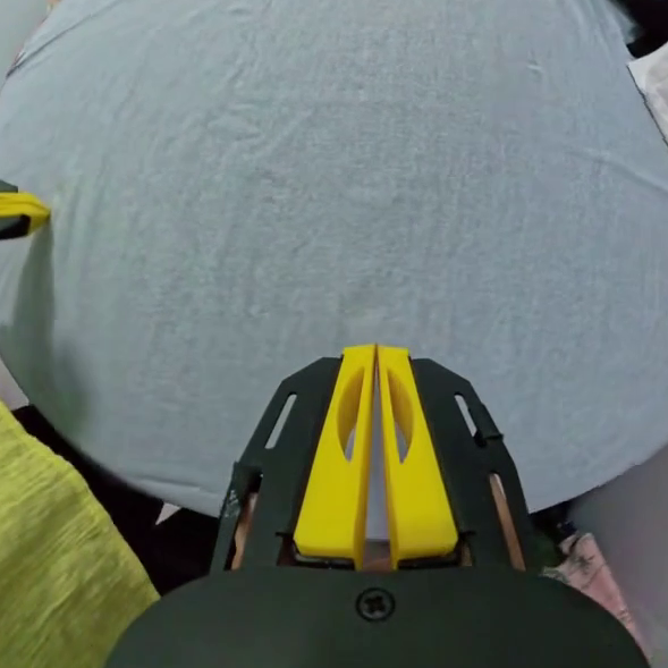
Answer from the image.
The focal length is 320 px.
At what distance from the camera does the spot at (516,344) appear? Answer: 284 millimeters.
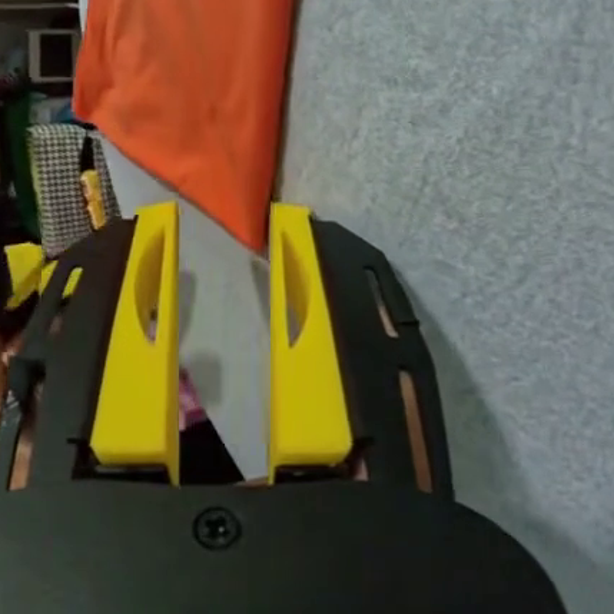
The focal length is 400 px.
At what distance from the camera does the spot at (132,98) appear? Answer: 353 millimeters.
